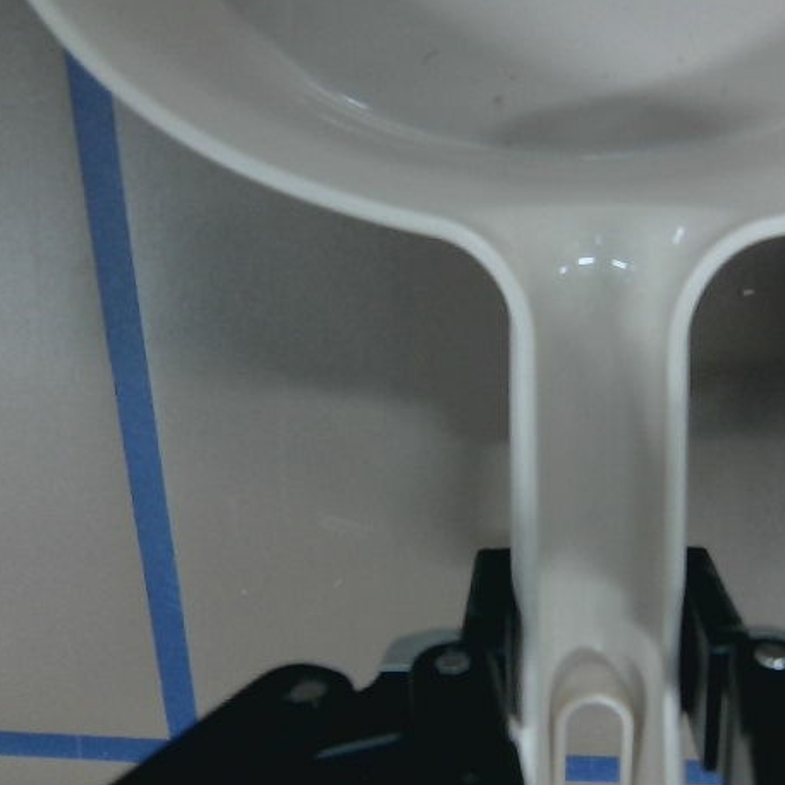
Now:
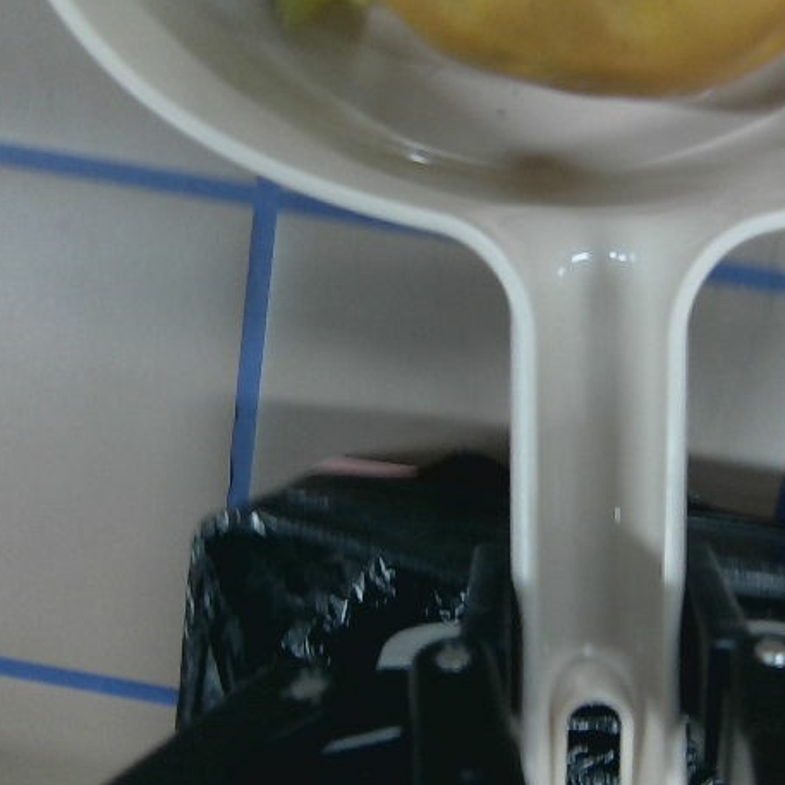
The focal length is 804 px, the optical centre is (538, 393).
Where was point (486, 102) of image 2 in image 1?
out of view
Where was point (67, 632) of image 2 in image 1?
out of view
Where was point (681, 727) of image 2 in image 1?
moved
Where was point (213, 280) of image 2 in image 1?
out of view
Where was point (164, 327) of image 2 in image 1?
out of view
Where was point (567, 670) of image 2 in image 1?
moved
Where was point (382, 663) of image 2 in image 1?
on the gripper
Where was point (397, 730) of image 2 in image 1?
on the gripper
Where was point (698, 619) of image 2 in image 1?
on the gripper
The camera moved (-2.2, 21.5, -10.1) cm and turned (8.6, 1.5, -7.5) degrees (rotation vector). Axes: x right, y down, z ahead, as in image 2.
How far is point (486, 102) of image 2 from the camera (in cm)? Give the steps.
Match in image 1: out of view, so can't triangulate
Estimated depth ≈ 18.6 cm
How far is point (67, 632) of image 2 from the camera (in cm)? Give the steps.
Match in image 1: out of view, so can't triangulate
Estimated depth ≈ 37.0 cm
